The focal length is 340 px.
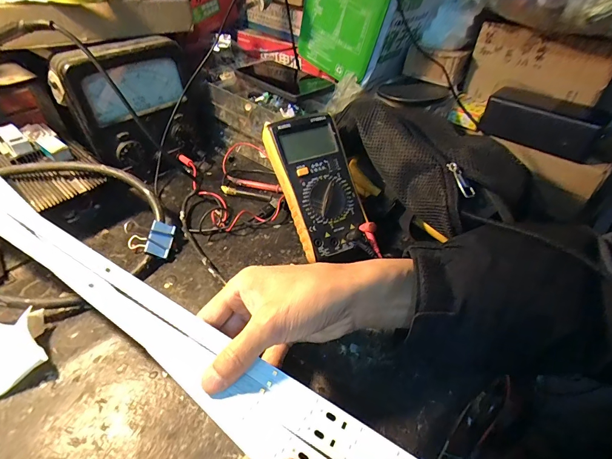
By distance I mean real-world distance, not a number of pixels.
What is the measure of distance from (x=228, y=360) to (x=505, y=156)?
0.334 metres

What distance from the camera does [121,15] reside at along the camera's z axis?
477 millimetres

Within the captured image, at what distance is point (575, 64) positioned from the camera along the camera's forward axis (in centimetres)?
40.3

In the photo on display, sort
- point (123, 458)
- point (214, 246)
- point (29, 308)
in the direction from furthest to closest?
point (214, 246)
point (29, 308)
point (123, 458)

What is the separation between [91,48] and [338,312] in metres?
0.467

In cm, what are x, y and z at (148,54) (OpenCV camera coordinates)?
(-21.5, -23.8, 46.7)

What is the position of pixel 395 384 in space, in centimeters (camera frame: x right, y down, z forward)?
(7.6, 13.1, 29.0)

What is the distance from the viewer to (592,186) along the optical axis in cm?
41.0

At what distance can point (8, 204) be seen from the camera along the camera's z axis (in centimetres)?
38.7

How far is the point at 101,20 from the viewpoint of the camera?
0.449 metres

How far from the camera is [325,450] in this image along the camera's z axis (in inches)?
8.73

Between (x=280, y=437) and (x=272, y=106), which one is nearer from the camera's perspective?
(x=280, y=437)

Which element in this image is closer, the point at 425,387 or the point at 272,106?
the point at 425,387

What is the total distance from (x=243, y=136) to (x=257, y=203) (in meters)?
0.142

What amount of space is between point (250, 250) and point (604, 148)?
42.9cm

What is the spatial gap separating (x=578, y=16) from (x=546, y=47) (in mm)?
138

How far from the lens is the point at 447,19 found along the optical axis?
0.455 metres

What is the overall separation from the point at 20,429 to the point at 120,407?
0.074 m

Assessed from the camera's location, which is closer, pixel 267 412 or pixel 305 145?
pixel 267 412

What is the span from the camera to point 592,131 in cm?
39.0

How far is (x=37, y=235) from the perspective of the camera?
1.152ft

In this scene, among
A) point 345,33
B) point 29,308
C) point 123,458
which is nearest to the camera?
point 123,458

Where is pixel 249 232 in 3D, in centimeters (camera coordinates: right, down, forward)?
(-7.2, 0.4, 44.0)
